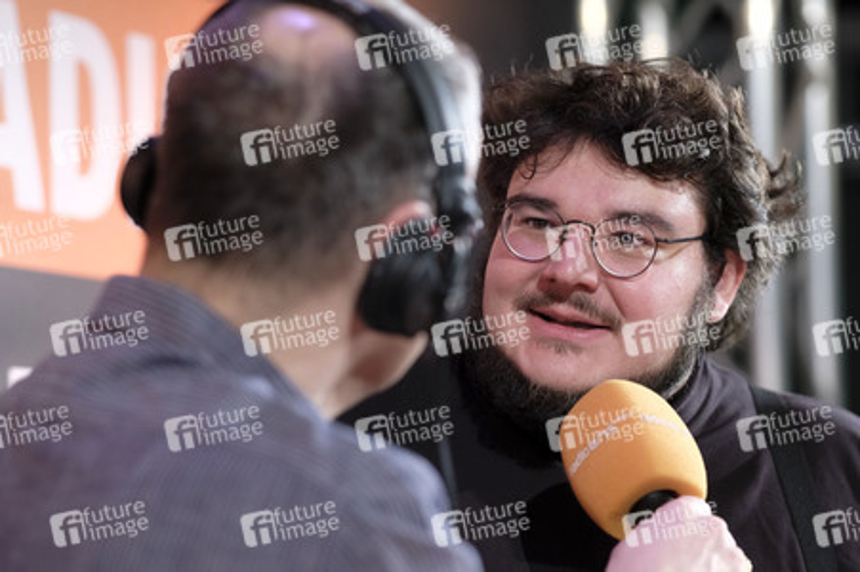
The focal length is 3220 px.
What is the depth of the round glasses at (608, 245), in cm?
226.2
